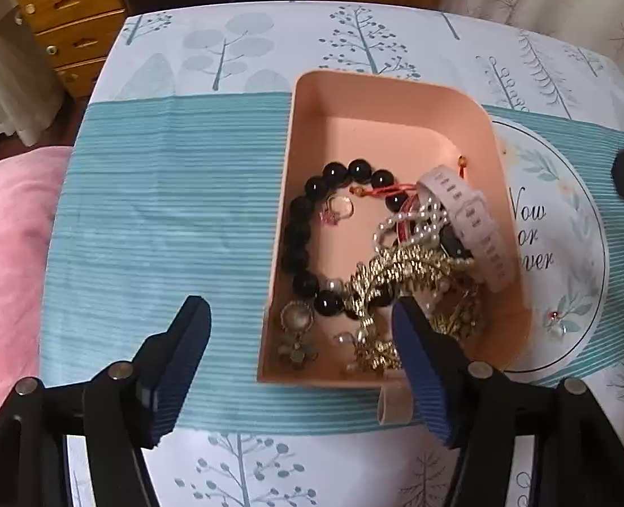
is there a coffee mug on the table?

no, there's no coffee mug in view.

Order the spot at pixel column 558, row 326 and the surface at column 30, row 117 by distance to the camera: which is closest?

spot at pixel column 558, row 326

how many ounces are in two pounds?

there are 32 ounces in two pounds.

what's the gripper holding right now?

it isn't holding anything, the jaws are open.

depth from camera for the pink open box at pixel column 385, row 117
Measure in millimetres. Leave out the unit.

234

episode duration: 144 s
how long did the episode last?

it lasted 144 seconds.

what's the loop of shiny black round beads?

a beaded bracelet

